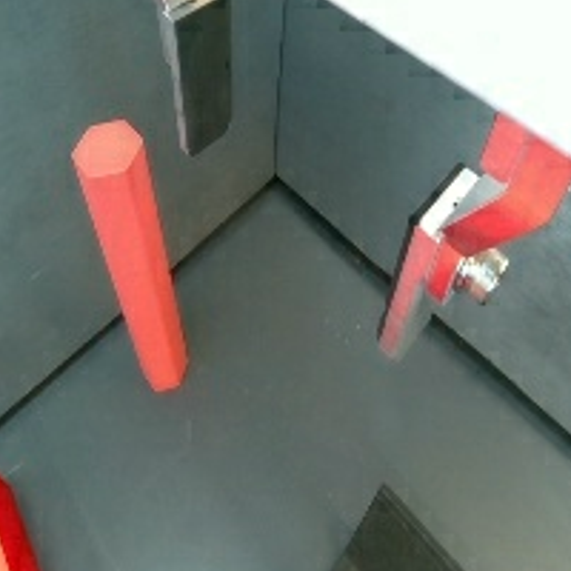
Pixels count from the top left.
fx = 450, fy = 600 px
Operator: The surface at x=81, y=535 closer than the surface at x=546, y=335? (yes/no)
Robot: yes
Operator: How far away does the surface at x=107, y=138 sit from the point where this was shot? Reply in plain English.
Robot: Depth: 209 mm.
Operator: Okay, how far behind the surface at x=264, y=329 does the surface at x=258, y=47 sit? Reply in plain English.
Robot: My estimate is 54 mm.
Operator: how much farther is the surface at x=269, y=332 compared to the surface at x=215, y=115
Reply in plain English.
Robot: Something like 166 mm.
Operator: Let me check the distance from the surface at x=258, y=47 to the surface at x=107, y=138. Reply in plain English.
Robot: That's roughly 221 mm.
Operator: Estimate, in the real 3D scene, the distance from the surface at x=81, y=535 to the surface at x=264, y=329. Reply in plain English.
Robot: ~161 mm
